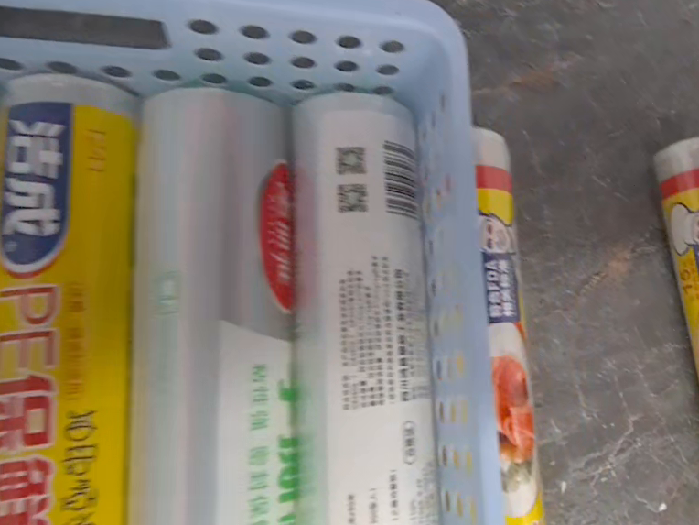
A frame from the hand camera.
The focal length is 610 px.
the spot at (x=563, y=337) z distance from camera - 28.0 centimetres.
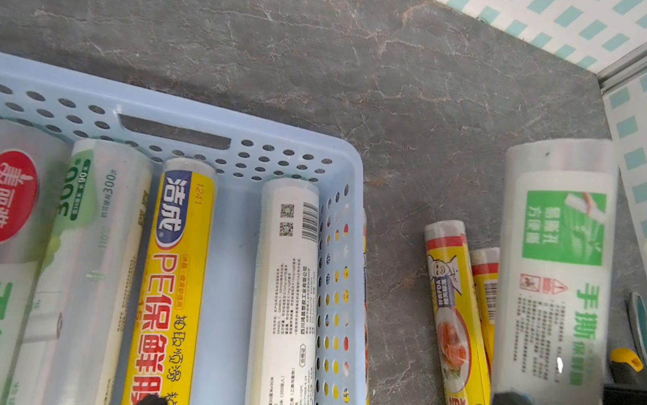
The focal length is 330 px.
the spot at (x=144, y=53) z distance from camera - 29.9 centimetres.
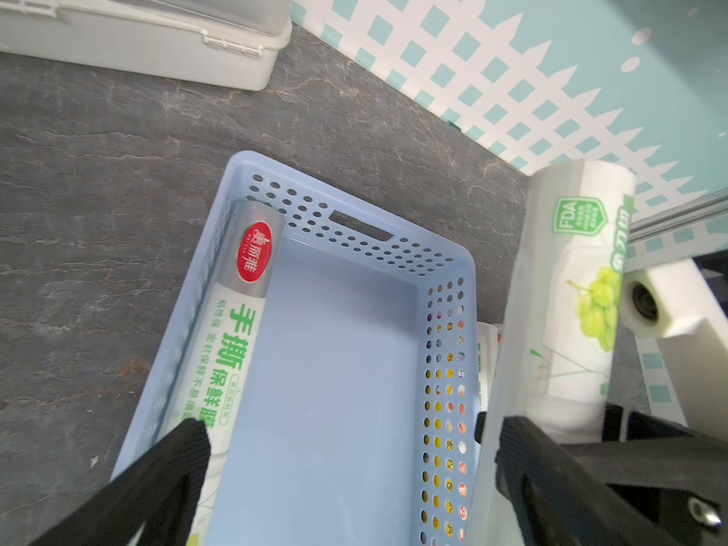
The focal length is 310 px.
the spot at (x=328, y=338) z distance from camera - 30.6 centimetres.
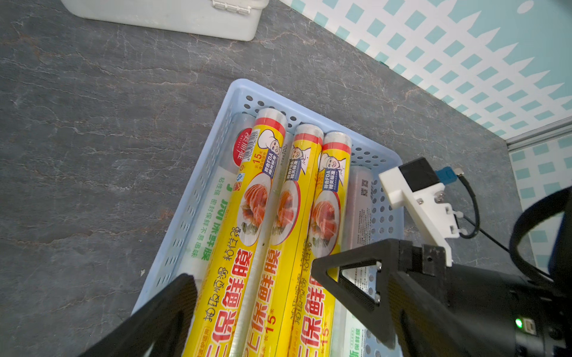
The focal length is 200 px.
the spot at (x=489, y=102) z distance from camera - 56.3 centimetres.
